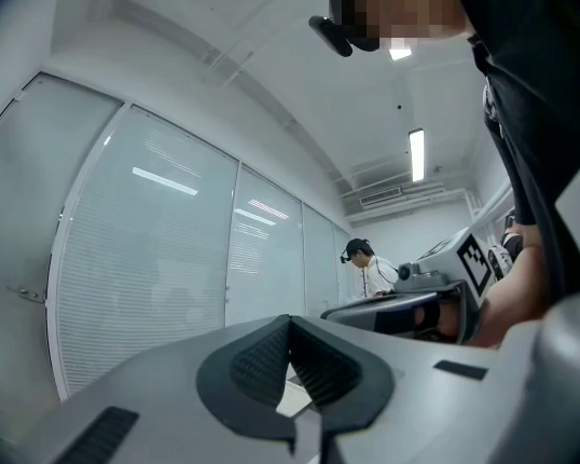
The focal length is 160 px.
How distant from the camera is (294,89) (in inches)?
72.44

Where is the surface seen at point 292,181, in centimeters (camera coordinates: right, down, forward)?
(4.1, -76.6, 241.9)

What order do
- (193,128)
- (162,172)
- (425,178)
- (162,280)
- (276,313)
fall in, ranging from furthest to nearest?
(425,178) > (276,313) > (193,128) > (162,172) > (162,280)

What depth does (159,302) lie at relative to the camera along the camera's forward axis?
811 mm

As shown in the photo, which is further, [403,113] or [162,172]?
[403,113]

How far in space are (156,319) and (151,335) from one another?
0.341ft

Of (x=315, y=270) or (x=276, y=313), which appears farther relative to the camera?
(x=315, y=270)

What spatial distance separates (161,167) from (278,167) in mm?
1528

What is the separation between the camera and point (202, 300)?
104.5cm

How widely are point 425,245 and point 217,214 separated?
13.647 ft

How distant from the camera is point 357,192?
3961mm

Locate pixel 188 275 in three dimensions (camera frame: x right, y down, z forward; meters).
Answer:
(-0.719, 0.307, 1.012)

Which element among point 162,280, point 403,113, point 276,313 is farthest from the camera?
point 403,113

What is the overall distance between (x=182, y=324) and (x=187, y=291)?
22.7cm

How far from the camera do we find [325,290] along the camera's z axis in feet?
8.15

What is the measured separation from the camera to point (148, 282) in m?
0.79

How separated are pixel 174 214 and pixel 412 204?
14.501 feet

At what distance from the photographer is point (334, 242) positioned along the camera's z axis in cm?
318.2

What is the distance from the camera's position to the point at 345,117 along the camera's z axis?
223.6 cm

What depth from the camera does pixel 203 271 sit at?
3.648 feet

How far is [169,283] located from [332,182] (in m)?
3.89

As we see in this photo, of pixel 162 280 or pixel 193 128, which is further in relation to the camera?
pixel 193 128

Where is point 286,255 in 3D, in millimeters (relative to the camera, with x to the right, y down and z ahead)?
(-46, 280, 1935)
